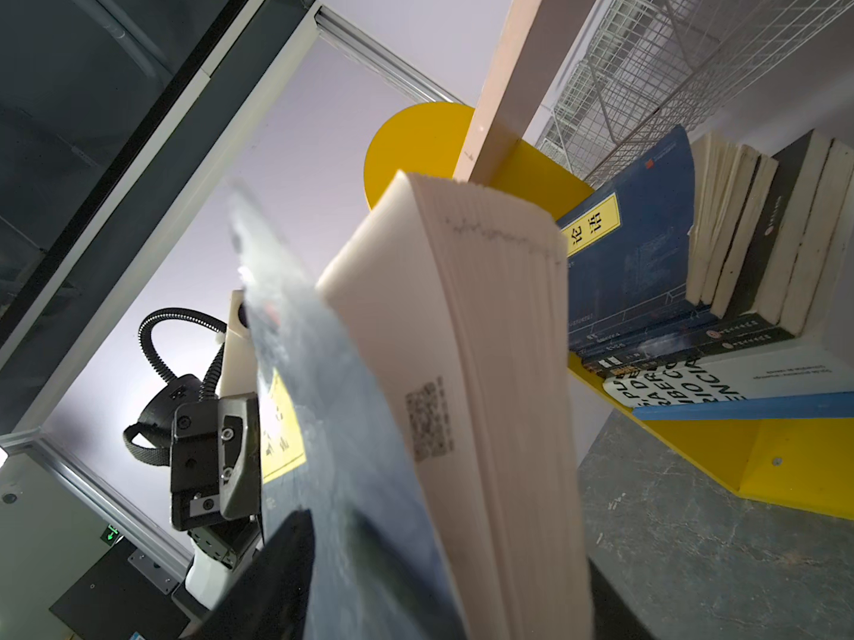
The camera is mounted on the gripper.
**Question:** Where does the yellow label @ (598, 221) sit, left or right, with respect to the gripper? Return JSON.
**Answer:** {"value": "right"}

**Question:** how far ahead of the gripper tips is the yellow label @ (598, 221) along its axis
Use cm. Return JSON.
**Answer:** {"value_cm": 31.1}

